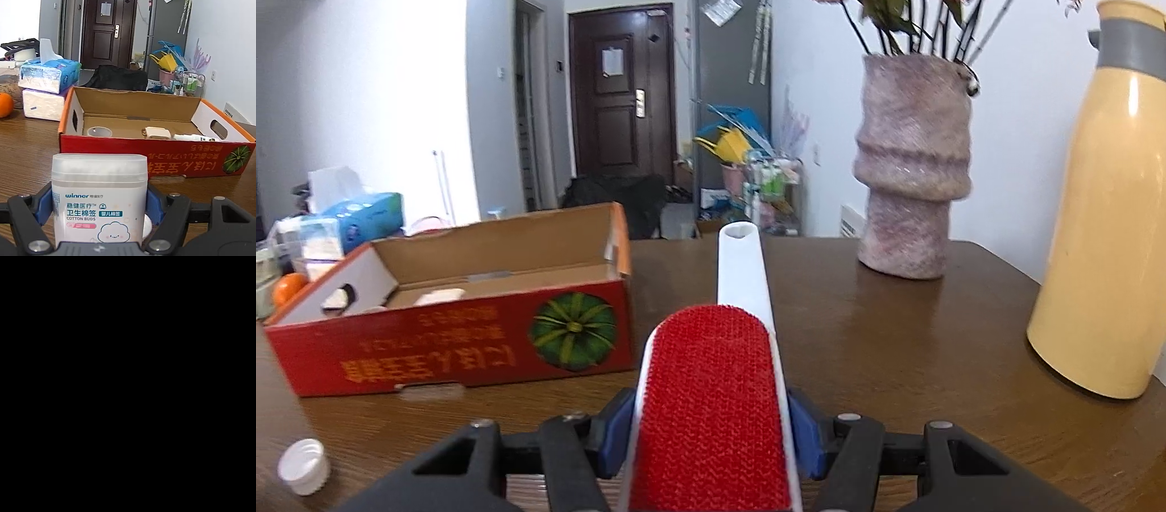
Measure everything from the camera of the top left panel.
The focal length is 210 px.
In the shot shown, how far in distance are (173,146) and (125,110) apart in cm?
22.9

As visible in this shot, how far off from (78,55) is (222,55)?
349.1 centimetres

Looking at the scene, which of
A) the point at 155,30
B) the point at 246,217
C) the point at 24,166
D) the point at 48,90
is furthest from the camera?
the point at 155,30

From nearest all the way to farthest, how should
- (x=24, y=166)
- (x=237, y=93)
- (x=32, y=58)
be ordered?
1. (x=24, y=166)
2. (x=32, y=58)
3. (x=237, y=93)

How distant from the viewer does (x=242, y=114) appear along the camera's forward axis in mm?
1245

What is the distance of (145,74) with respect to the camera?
5.453ft

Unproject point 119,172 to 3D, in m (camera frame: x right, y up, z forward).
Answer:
(-0.005, -0.026, 0.121)

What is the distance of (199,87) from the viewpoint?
1.984 m

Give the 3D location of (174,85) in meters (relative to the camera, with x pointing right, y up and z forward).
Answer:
(0.532, 0.483, 2.275)

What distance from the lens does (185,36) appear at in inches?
107.83

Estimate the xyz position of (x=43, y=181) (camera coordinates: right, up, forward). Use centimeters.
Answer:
(-11.6, -7.4, 26.4)

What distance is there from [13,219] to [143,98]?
1.430 feet

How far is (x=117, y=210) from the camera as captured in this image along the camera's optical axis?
118 mm

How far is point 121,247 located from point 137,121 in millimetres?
442

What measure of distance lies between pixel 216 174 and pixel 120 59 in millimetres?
4548

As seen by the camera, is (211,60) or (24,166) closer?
(24,166)

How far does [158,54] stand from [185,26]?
62.1 cm

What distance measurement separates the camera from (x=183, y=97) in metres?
0.502

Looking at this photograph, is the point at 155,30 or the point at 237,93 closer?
the point at 237,93

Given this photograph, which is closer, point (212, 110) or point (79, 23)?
point (212, 110)

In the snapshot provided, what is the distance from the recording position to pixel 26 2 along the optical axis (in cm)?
210.1

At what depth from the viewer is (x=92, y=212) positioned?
4.55 inches

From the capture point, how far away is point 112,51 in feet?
14.709
